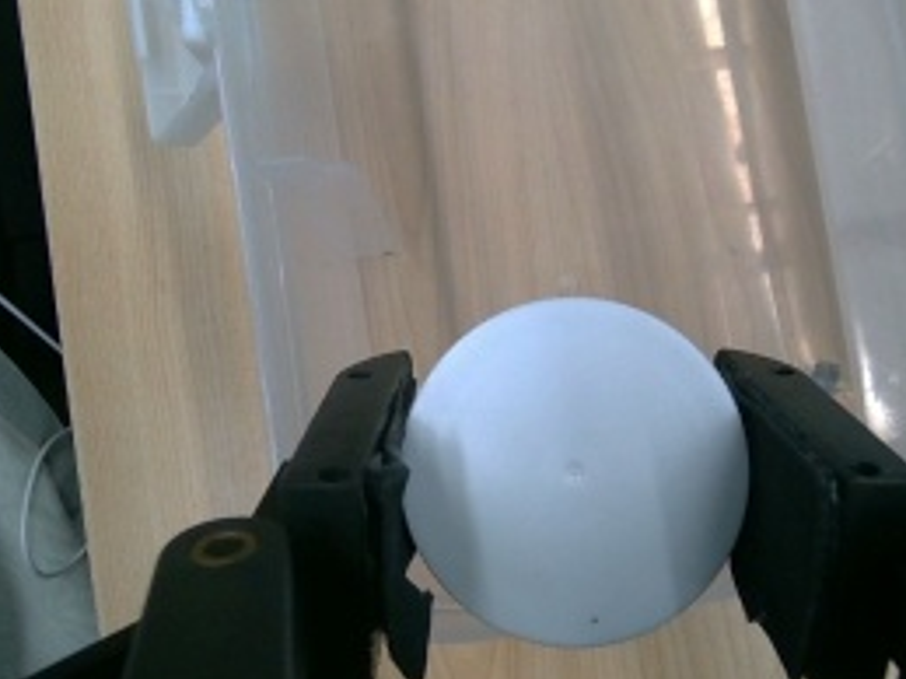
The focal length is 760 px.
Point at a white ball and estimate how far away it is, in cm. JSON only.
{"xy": [575, 449], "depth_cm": 8.4}
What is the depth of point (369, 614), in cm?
7.4
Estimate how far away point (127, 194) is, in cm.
25.3
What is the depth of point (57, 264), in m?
0.252
